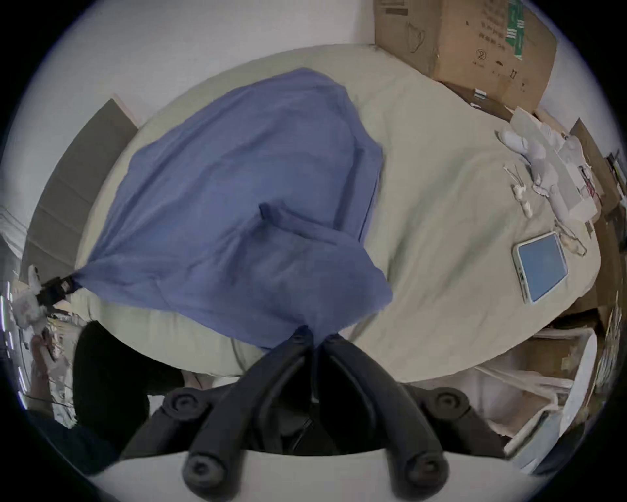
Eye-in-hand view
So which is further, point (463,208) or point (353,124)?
Point (353,124)
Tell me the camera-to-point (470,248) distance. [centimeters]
13.7 centimeters
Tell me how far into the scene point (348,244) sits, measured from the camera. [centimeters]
15.4 centimeters
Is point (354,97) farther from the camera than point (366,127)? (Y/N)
Y
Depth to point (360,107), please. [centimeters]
21.9 centimeters
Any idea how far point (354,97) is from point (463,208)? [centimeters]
24.1 centimeters
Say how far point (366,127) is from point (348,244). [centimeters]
16.6 centimeters
